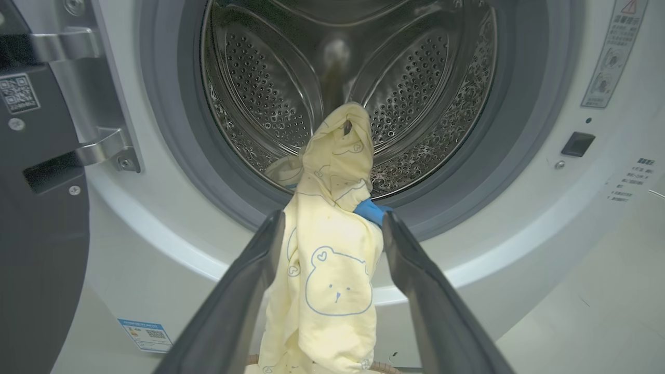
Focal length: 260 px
Q: Relative to the camera, is the spot at pixel <453, 81> nearer than the spot at pixel <311, 256>?
(A) Yes
(B) No
A: B
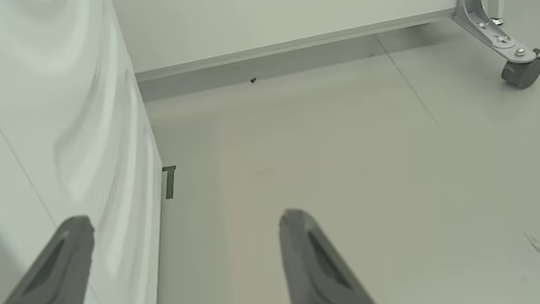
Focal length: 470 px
Q: Relative to the camera, is the spot at pixel <143, 226> nearer than the spot at pixel <157, 191>?
(A) No
(B) Yes
A: B
